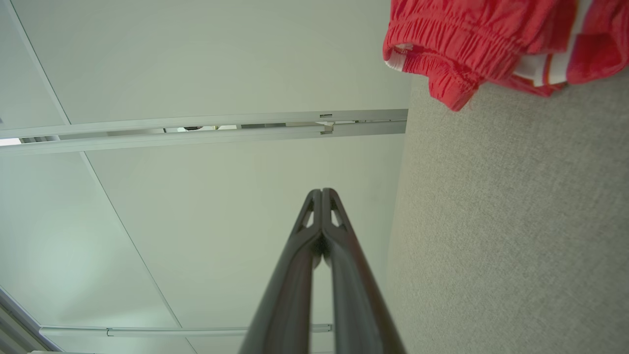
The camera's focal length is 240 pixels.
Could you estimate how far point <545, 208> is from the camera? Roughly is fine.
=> 5 inches
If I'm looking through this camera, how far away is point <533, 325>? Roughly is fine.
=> 5 inches
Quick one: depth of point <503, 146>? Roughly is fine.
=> 6 inches
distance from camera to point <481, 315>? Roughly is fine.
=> 7 inches
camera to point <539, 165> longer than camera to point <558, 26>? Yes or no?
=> Yes
